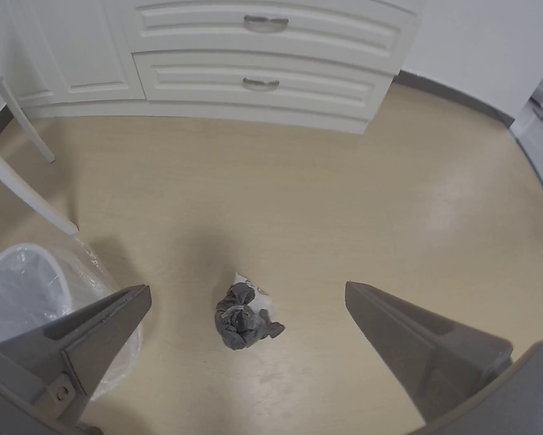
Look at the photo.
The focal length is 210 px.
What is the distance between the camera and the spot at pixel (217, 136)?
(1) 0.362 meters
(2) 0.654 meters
2
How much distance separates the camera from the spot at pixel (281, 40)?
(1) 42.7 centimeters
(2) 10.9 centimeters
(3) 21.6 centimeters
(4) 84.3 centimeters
1
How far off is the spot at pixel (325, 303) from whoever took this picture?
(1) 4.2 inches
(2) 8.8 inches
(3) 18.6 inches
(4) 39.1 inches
3
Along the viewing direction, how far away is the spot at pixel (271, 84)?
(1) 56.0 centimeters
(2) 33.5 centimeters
1
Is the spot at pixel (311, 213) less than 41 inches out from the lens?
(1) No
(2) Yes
2
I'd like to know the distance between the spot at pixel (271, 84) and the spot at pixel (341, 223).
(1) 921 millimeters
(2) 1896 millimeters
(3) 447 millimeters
3
